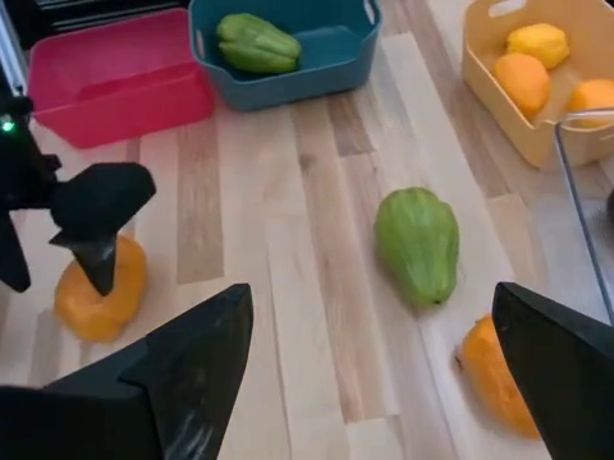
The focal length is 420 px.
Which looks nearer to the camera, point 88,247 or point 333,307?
point 88,247

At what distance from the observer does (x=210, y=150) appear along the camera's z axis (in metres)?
0.481

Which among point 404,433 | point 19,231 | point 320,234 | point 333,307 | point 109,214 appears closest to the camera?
point 109,214

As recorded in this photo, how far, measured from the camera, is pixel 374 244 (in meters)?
0.396

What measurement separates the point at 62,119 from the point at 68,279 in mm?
196

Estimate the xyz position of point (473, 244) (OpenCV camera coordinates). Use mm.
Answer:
(157, 14, 382)

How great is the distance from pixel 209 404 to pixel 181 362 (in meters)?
0.016

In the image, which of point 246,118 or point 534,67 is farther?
point 246,118

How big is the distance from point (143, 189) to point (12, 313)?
0.234m

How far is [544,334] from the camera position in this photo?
8.1 centimetres

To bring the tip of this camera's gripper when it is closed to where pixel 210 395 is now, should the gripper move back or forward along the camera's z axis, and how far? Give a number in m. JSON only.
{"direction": "back", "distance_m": 0.027}

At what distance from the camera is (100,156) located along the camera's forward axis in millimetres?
497

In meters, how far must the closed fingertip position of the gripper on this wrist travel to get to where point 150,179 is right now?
0.227

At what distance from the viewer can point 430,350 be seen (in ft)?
1.118

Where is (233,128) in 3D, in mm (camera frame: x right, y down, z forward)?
(-84, -118, 494)

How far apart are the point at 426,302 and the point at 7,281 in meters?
0.325

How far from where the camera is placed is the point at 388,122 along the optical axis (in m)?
0.470

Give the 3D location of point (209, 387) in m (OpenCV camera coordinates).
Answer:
(-0.018, 0.030, 0.080)

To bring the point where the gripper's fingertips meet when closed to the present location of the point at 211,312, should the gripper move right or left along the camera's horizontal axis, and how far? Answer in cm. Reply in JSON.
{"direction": "left", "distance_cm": 3.7}

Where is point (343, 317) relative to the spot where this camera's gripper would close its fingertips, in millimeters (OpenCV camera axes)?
(14, 57, 256)

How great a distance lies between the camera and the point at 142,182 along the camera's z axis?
11.22 inches

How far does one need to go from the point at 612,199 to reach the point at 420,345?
0.724 feet

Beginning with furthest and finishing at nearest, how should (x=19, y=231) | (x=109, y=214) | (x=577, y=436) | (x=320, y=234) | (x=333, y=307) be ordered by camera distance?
(x=19, y=231)
(x=320, y=234)
(x=333, y=307)
(x=109, y=214)
(x=577, y=436)

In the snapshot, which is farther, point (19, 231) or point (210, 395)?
point (19, 231)

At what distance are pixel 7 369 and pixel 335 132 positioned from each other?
38.8 cm

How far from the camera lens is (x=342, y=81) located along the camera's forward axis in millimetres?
479

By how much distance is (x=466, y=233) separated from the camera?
389 millimetres
